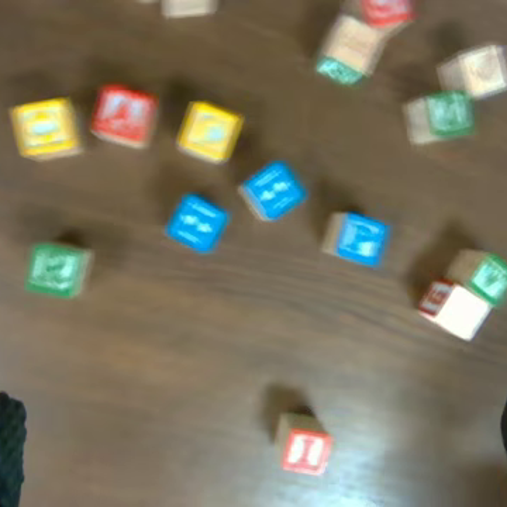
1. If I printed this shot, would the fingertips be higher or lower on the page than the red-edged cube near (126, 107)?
Lower.
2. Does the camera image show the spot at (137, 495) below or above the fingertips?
Below.
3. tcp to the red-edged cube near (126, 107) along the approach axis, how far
Roughly 23.0 cm.
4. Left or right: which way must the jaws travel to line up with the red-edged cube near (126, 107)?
Left.
